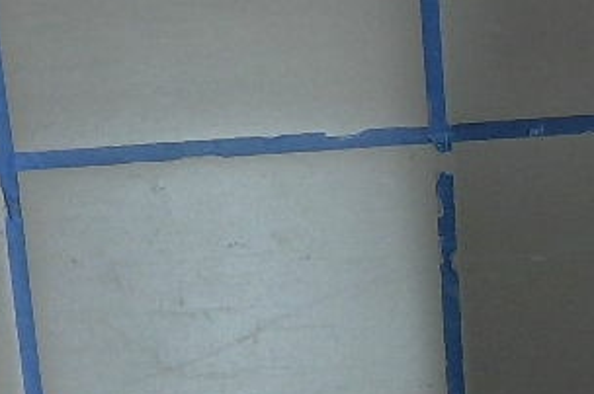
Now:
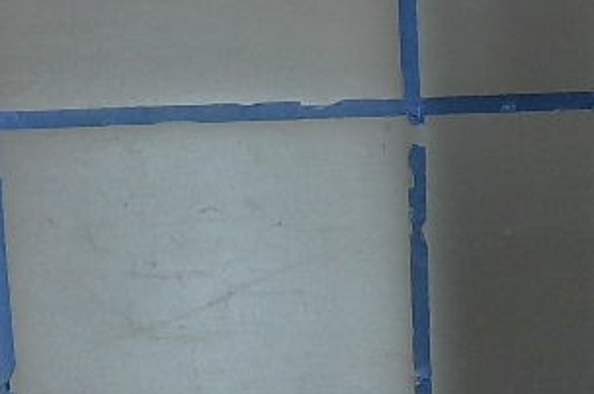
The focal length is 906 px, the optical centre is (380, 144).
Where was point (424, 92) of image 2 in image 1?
[450, 119]
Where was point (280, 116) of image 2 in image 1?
[304, 148]
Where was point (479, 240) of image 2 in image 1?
[511, 268]
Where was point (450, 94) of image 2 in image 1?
[476, 120]
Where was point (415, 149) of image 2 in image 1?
[442, 177]
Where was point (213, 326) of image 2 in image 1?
[243, 363]
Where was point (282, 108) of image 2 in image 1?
[306, 140]
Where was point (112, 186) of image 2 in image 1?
[135, 224]
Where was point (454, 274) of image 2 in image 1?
[486, 302]
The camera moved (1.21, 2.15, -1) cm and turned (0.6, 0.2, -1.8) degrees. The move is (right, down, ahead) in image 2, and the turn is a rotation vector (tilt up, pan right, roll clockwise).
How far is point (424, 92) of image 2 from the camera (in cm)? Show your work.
Match in image 1: (450, 119)
Lens distortion: small
Without the rotation = (450, 119) rotated by (-0.6, -0.2, 1.8) degrees = (447, 131)
Shift in y = 131 − 92 = 39 px
Pixels from centre = 131 − 144 = -13 px
Depth = (focal length × move down − pixels from centre × move ahead) / shift = (906 × 2.15 − (-13) × (-1)) / 39 = (1947.9 − 13) / 39 = 1934.9 / 39 = 49.6 cm
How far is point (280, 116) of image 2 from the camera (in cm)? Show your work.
Match in image 1: (304, 148)
Lens distortion: small
Without the rotation = (304, 148) rotated by (-0.6, -0.2, 1.8) degrees = (301, 155)
Shift in y = 155 − 116 = 39 px
Pixels from centre = 155 − 144 = 11 px
Depth = (focal length × move down − pixels from centre × move ahead) / shift = (906 × 2.15 − 11 × (-1)) / 39 = (1947.9 − (-11)) / 39 = 1958.9 / 39 = 50.2 cm
